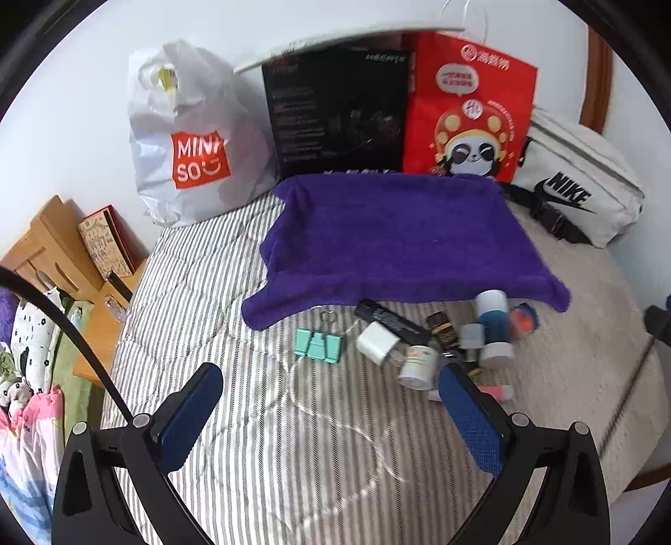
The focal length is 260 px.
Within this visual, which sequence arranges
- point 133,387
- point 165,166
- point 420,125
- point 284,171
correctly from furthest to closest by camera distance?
point 284,171 → point 420,125 → point 165,166 → point 133,387

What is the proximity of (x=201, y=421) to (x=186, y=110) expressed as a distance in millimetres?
303

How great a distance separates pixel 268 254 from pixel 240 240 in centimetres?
9.7

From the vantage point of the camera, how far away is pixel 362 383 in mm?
221

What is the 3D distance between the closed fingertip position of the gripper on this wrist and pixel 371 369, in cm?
11.1

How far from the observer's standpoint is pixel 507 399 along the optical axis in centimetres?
18.3

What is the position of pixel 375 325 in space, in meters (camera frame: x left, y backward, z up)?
(-0.039, -0.227, -0.031)

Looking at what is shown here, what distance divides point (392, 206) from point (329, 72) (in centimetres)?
22.3

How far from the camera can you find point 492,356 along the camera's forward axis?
192 millimetres

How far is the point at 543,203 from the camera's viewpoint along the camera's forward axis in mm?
322

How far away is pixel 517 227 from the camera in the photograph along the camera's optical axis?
28.9cm

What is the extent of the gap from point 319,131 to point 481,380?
39.0 cm

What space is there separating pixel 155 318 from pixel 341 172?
0.338 meters

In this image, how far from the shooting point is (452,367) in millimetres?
100

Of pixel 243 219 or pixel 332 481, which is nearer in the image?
pixel 332 481

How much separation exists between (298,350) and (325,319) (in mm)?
44

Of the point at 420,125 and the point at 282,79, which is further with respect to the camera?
the point at 420,125

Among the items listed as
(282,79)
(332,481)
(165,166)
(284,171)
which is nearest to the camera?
(332,481)

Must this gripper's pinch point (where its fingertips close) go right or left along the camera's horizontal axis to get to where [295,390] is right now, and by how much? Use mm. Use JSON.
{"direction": "left", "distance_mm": 32}

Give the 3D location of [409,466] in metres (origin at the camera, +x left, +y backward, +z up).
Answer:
(-0.065, -0.170, -0.145)

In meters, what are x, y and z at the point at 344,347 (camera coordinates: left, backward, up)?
(-0.013, -0.243, -0.054)

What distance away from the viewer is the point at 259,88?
29.2 centimetres

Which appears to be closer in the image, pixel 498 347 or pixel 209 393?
pixel 209 393

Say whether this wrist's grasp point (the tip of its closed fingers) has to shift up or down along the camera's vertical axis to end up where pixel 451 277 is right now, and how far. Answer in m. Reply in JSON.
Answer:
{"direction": "up", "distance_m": 0.048}

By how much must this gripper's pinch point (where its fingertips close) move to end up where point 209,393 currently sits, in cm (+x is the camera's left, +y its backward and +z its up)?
(5.0, 3.9, -0.7)

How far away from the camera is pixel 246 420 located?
0.203 metres

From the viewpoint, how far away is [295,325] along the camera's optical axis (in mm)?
261
